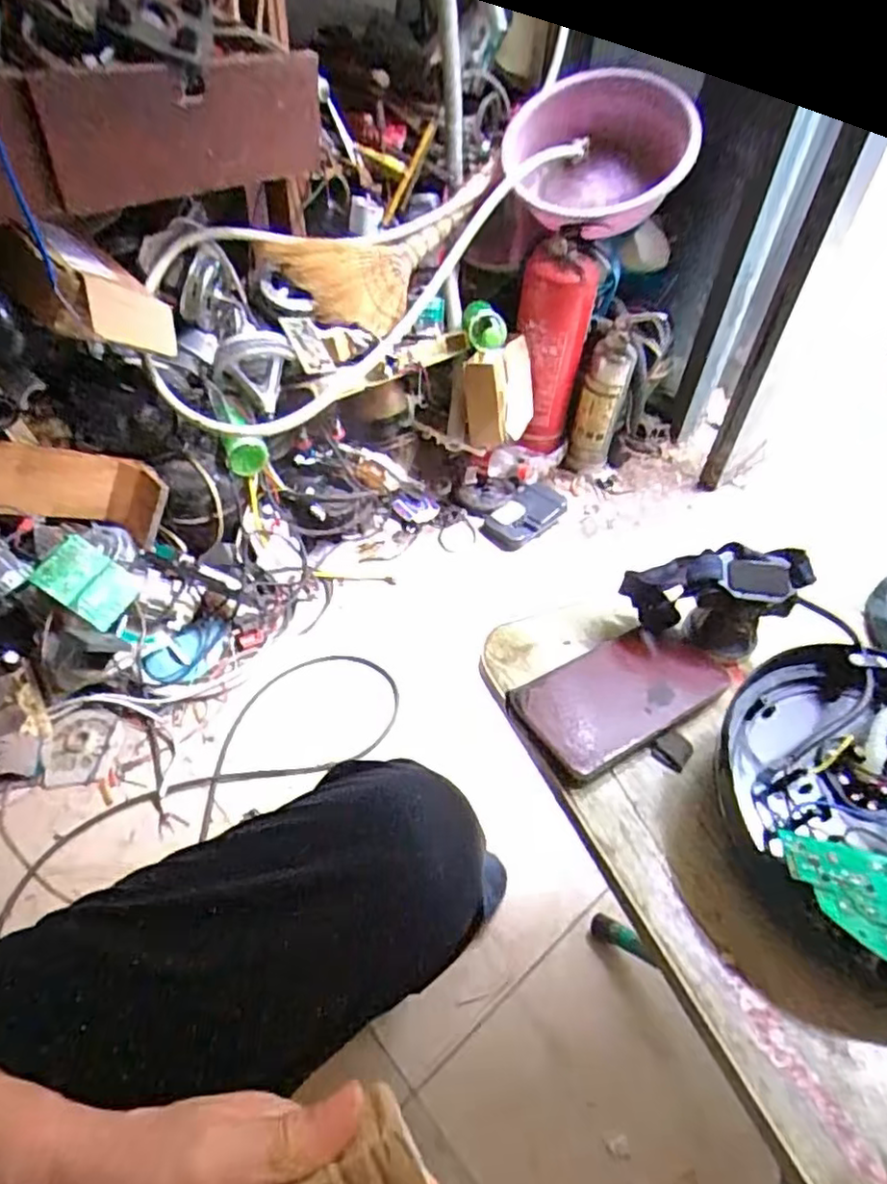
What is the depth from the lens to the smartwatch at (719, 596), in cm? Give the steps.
Edges: (640, 627), (815, 577)
Actual span across the view ≈ 14.3 cm
Apparent span = √((815 − 640)² + (627 − 577)²) = 182 px
Focal length ≈ 660 px
Distance from the camera = focal length × actual span / apparent span = 660 × 14.3 / 182 = 51.9 cm
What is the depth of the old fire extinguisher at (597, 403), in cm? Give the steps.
Edges: (619, 331), (580, 474)
Actual span across the view ≈ 31.2 cm
Apparent span = √((619 − 580)² + (474 − 331)²) = 148 px
Distance from the camera = focal length × actual span / apparent span = 660 × 31.2 / 148 = 139.1 cm
